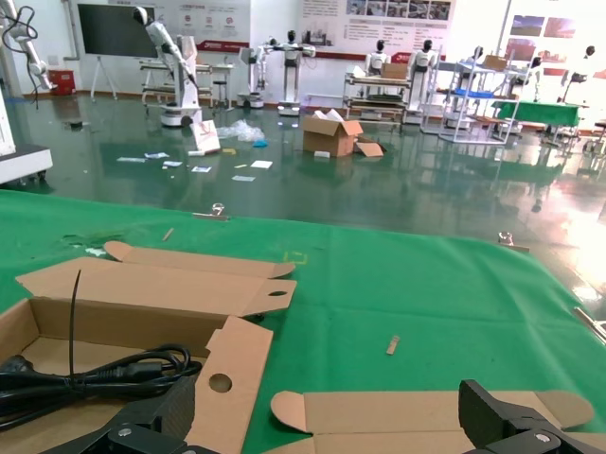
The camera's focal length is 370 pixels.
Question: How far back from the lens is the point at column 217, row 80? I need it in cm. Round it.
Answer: The point at column 217, row 80 lies at roughly 567 centimeters from the camera.

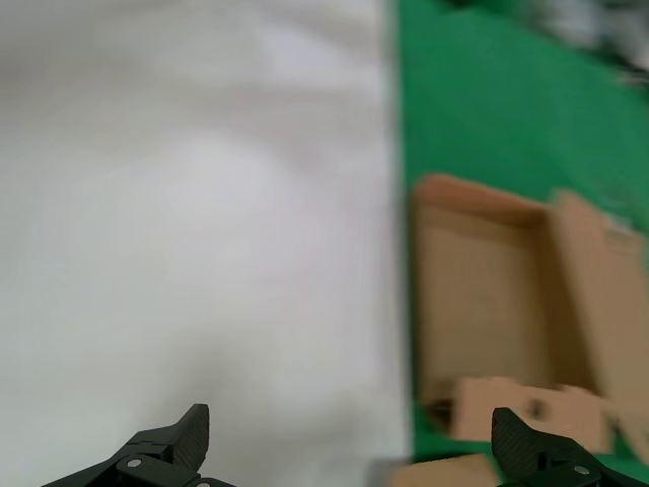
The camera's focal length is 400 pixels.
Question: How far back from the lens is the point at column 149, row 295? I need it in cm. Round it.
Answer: The point at column 149, row 295 lies at roughly 31 centimeters from the camera.

